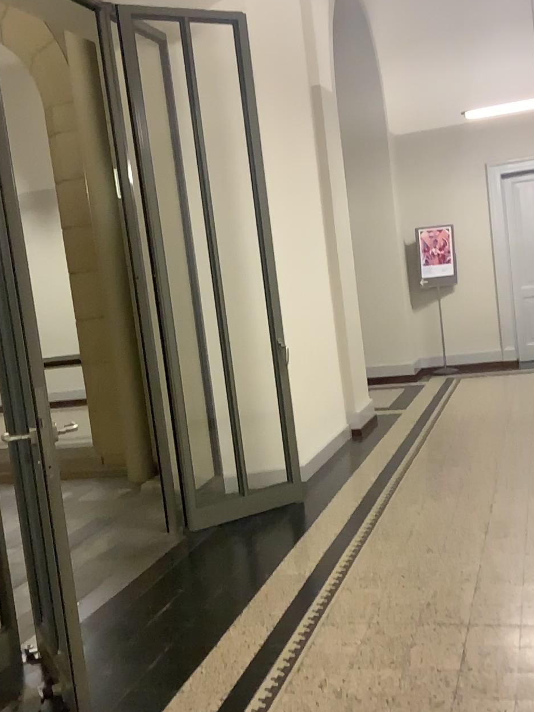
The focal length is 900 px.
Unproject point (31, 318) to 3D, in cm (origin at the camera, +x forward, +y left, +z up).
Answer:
(311, 81, 13)

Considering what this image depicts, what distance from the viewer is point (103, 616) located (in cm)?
393

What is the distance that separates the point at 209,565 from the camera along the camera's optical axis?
4.67 m

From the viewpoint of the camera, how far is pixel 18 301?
3.01m

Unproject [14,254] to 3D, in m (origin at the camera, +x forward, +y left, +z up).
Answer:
(2.97, 0.83, 0.33)

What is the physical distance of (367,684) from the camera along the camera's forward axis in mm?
3203

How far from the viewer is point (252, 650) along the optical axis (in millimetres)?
3621

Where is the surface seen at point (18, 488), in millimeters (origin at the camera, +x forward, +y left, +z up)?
(3429, 944, -504)

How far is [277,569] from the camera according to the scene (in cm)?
451

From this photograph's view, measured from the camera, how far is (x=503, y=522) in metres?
4.83

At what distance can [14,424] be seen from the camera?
323cm

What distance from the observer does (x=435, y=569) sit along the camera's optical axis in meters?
4.27
